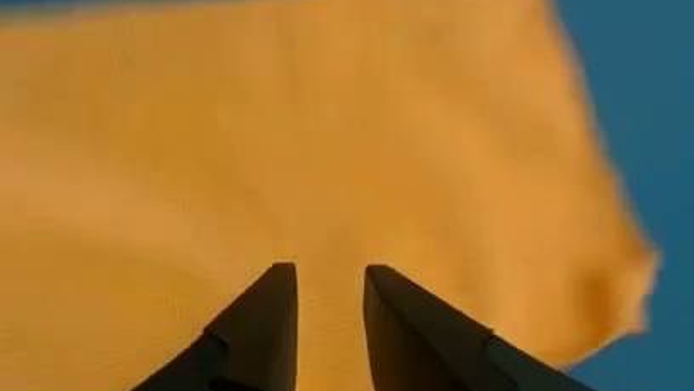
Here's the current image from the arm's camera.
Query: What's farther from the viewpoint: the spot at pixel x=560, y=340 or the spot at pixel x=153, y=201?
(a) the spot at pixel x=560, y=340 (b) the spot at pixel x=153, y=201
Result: (a)
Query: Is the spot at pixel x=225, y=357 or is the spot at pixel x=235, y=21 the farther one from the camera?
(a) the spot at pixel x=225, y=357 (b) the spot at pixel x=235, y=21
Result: (b)
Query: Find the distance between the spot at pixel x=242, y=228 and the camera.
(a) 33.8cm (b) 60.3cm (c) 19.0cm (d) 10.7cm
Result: (c)
